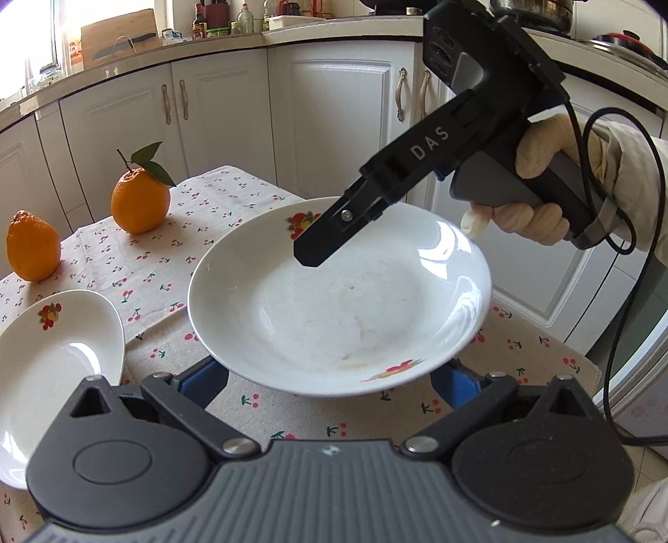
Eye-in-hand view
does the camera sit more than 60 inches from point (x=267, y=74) Nope.
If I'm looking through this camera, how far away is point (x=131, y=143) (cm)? 77.9 centimeters.
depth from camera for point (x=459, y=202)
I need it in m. 0.736 meters.
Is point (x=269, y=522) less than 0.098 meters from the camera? Yep.
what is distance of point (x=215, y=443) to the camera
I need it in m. 0.061 meters.
